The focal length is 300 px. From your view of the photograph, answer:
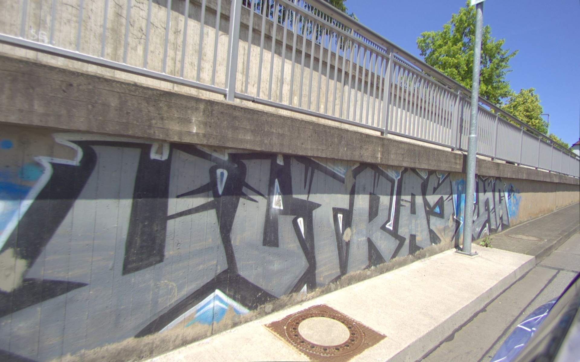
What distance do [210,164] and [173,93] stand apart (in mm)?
593

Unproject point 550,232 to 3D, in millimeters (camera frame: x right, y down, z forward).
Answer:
(6610, 1314, 7504)

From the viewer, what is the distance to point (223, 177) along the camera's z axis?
251cm

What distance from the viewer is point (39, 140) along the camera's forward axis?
1725 mm

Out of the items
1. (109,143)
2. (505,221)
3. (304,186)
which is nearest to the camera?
(109,143)

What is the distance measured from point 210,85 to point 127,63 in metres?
0.61

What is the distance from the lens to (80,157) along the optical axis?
186 centimetres

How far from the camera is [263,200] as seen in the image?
2.76 metres

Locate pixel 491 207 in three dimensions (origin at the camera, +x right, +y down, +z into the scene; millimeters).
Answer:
(4698, 653, 6845)

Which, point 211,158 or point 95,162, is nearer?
point 95,162

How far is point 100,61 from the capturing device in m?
1.96

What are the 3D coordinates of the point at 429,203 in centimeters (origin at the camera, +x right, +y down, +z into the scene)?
(236, 42, 492)

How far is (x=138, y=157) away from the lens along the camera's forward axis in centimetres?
208

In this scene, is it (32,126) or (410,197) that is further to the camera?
(410,197)

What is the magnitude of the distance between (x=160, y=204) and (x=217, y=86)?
1.02m

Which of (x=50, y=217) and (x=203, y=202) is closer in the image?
(x=50, y=217)

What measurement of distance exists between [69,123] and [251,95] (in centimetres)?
143

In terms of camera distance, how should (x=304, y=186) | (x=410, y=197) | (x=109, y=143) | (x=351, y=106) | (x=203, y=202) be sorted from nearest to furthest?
1. (x=109, y=143)
2. (x=203, y=202)
3. (x=304, y=186)
4. (x=351, y=106)
5. (x=410, y=197)

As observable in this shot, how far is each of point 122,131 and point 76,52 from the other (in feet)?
1.87

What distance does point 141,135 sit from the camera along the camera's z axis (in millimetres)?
1992

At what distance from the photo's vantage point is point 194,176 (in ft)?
7.63

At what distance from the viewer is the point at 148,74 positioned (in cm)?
214

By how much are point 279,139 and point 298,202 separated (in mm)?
681
